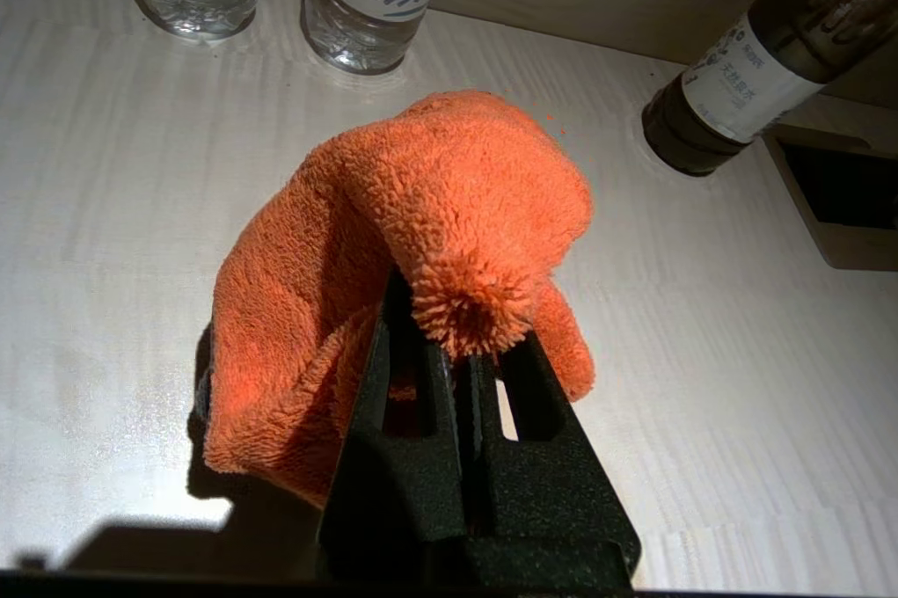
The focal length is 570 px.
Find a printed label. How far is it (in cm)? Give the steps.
Pixel: (741, 89)
Opposite edges: (711, 48), (778, 117)
Apparent size = sqrt((778 - 711)^2 + (117 - 48)^2) = 96 px
Physical size: about 5.6 cm
Distance from the camera = focal length * physical size / apparent size = 570 * 5.6 / 96 = 33.2 cm
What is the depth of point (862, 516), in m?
0.30
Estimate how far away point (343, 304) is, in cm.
13.3
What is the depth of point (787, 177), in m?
0.42
